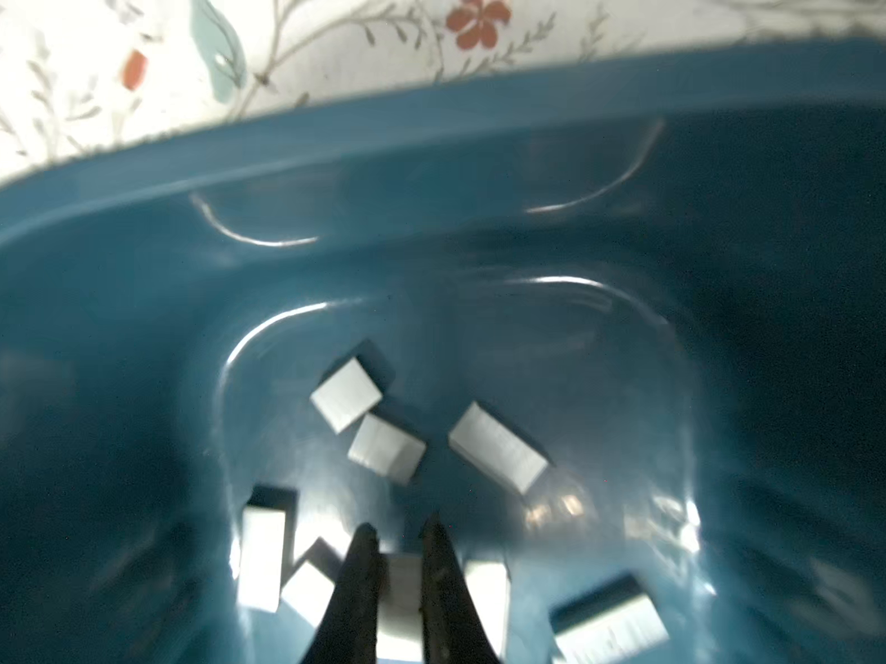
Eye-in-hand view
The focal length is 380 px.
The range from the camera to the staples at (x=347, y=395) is 10.1 centimetres.
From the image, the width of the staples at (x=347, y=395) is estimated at 1.7 centimetres.
